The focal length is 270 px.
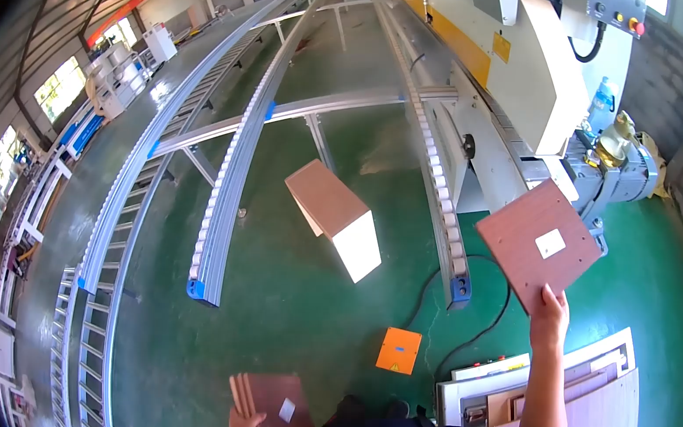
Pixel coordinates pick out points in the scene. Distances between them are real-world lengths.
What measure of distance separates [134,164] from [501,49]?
1866 mm

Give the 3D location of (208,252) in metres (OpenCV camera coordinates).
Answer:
(-0.390, 0.108, 0.709)

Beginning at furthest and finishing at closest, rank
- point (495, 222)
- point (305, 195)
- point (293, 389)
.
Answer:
point (305, 195) → point (293, 389) → point (495, 222)

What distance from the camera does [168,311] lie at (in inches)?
66.27

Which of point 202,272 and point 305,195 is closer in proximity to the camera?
point 202,272

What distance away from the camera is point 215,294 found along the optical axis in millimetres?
707

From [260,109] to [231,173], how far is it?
0.425 m

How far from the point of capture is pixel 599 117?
560 millimetres

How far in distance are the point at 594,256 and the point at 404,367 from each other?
1063 mm

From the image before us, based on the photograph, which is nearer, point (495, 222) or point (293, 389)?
point (495, 222)

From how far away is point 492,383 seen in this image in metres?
0.547

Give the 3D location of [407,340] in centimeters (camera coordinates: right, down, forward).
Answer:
(32.4, 64.6, 122.6)

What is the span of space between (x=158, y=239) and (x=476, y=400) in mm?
2669

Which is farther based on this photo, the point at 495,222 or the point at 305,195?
the point at 305,195

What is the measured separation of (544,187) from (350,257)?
0.898 metres

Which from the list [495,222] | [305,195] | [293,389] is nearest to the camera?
[495,222]

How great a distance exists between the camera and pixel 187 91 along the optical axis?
1.664 metres

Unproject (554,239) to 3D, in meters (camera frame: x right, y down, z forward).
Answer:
(0.405, 0.046, 0.392)

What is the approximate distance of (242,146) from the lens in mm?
972

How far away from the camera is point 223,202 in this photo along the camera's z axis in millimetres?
825

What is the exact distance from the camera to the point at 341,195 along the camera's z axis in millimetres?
1200

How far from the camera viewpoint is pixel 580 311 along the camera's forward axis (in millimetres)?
1154

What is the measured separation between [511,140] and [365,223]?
666 millimetres
